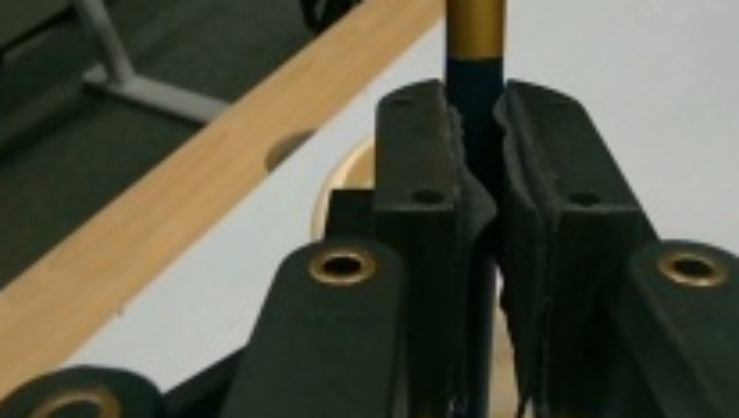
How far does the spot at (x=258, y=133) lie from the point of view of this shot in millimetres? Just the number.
507
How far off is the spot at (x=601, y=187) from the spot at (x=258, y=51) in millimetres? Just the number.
1903
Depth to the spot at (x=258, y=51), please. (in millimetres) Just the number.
1922
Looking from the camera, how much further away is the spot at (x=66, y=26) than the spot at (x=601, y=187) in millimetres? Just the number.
2183
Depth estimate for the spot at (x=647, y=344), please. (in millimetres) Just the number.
71
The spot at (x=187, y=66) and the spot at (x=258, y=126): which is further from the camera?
spot at (x=187, y=66)
